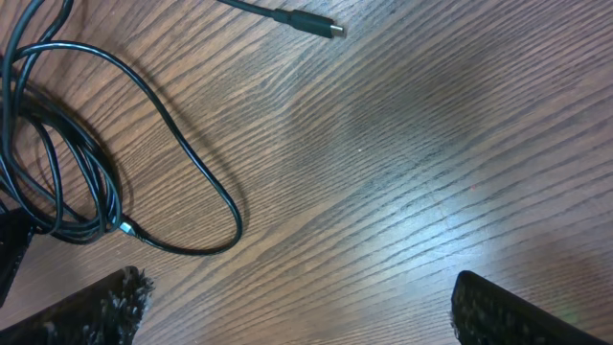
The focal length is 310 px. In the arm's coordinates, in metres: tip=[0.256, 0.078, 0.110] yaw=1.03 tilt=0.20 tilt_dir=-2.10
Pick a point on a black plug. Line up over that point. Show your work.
Black plug: pixel (307, 22)
Going straight down, the gripper lands at: (342, 148)
Offset right in the image ≈ -0.022 m
Offset up in the image ≈ 0.074 m
Image right, in the arm's axes = (cos(yaw), sin(yaw)) = (cos(1.03), sin(1.03)) = (0.515, 0.857)
Image up, in the arm's axes = (-sin(yaw), cos(yaw)) = (-0.857, 0.515)
Move = offset right * image right + offset up * image up = -0.022 * (0.515, 0.857) + 0.074 * (-0.857, 0.515) = (-0.075, 0.019) m
Goal = tip + move = (0.256, 0.078) + (-0.075, 0.019) = (0.181, 0.097) m
Length of the move = sqrt((-0.075)^2 + 0.019^2) = 0.077 m
Lined up before moving (within 0.02 m)? 0.077 >= 0.02, so no
